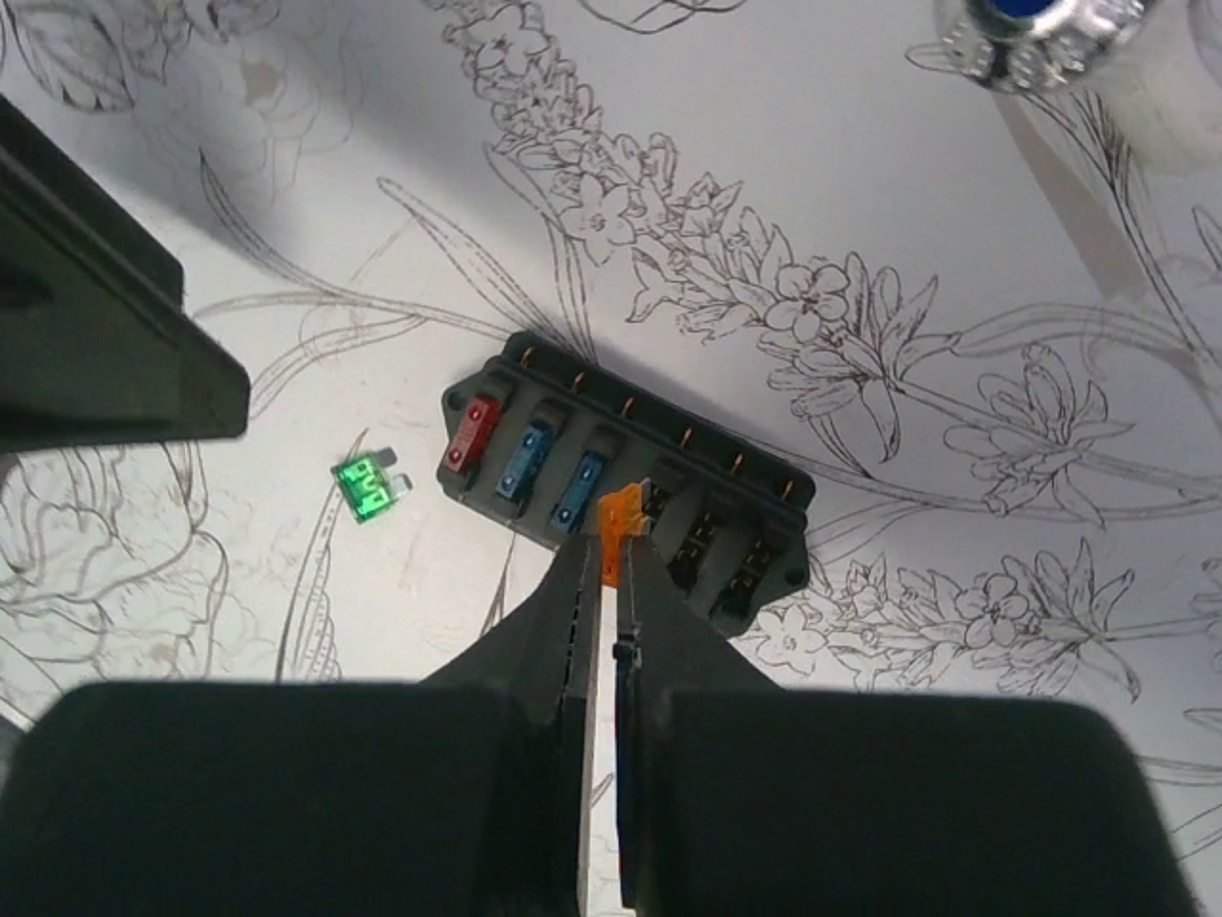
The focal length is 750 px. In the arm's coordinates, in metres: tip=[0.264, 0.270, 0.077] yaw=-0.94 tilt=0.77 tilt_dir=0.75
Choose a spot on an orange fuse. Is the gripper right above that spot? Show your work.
Orange fuse: at (615, 514)
Spot straight below the gripper: (625, 496)
Error right in the image: about 0.006 m
Error up in the image: about 0.008 m (measured in the arm's xy plane; from this camera angle, the point appears below the landing spot)
Image right, in the arm's axes = (cos(yaw), sin(yaw)) = (cos(-0.94), sin(-0.94)) = (0.590, -0.808)
Image up, in the arm's axes = (-sin(yaw), cos(yaw)) = (0.808, 0.590)
Move = error right * image right + error up * image up = 0.006 * (0.590, -0.808) + 0.008 * (0.808, 0.590) = (0.010, 0.000) m
New position = tip + move = (0.264, 0.270) + (0.010, 0.000) = (0.274, 0.270) m
Length of the move = sqrt(0.010^2 + 0.000^2) = 0.010 m
Lined up (within 0.02 m)? 0.010 < 0.02, so yes
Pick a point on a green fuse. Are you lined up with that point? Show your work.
Green fuse: at (369, 490)
Spot straight below the gripper: (625, 496)
Error right in the image: about -0.077 m
Error up in the image: about 0.001 m
Image right, in the arm's axes = (cos(yaw), sin(yaw)) = (cos(-0.94), sin(-0.94)) = (0.590, -0.808)
Image up, in the arm's axes = (-sin(yaw), cos(yaw)) = (0.808, 0.590)
Move = error right * image right + error up * image up = -0.077 * (0.590, -0.808) + 0.001 * (0.808, 0.590) = (-0.045, 0.063) m
New position = tip + move = (0.264, 0.270) + (-0.045, 0.063) = (0.219, 0.333) m
Length of the move = sqrt((-0.045)^2 + 0.063^2) = 0.077 m
Lined up (within 0.02 m)? 0.077 >= 0.02, so no
